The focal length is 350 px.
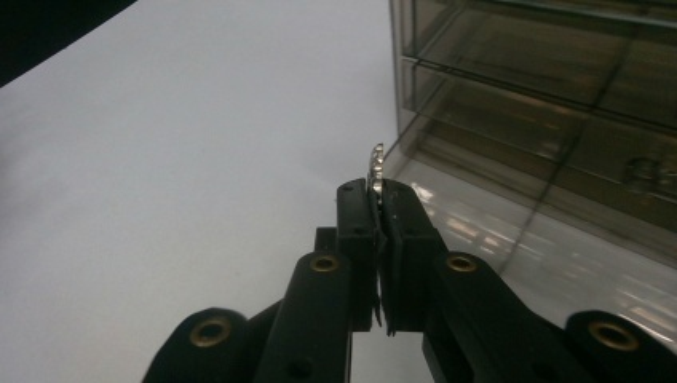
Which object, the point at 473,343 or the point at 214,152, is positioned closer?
the point at 473,343

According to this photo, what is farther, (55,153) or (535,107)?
(55,153)

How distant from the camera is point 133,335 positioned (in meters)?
0.184

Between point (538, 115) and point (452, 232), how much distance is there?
7.1cm

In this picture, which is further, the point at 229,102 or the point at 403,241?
the point at 229,102

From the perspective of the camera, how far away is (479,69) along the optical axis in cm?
14.0

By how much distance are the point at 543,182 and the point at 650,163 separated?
44 millimetres

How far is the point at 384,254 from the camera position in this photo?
0.087 metres

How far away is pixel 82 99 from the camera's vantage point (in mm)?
321

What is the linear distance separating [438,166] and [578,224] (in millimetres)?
76

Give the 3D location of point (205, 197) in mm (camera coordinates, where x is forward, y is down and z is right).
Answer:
(229, 4, -87)

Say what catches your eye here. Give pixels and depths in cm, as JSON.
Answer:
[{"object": "drawer box", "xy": [543, 134], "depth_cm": 14.4}]

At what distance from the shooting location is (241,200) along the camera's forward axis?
22.1 cm

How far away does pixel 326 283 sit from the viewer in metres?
0.067

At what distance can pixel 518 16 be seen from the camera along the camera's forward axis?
117 millimetres

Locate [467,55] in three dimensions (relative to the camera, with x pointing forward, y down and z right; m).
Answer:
(0.139, -0.055, 0.052)

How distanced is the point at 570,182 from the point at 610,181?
0.060 feet

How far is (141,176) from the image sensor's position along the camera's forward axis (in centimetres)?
25.0
